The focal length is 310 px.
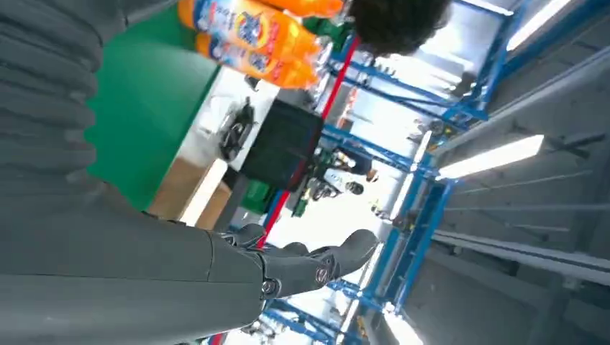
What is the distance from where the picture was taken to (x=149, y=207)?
0.786 metres
